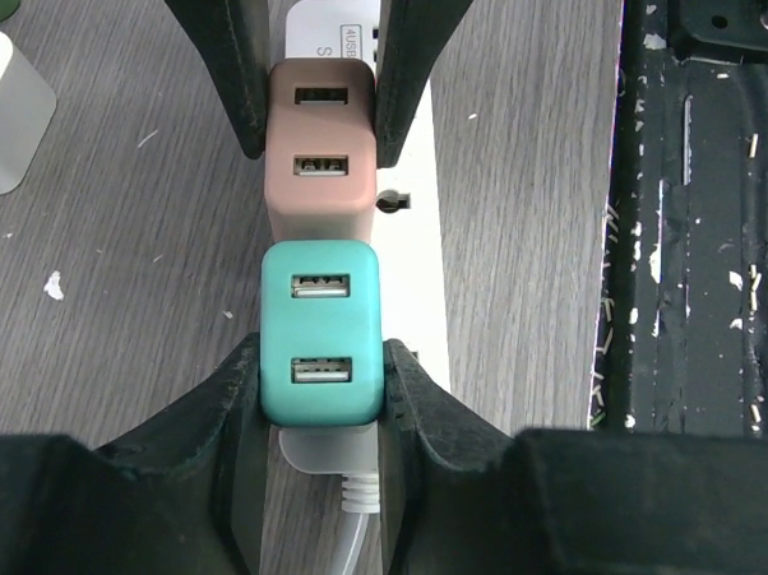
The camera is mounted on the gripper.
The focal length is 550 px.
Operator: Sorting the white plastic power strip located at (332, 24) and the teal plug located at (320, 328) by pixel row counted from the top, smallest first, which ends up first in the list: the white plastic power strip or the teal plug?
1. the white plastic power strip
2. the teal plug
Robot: 1. the white plastic power strip
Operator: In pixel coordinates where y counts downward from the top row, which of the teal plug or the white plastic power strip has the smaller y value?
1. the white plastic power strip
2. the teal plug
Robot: 1. the white plastic power strip
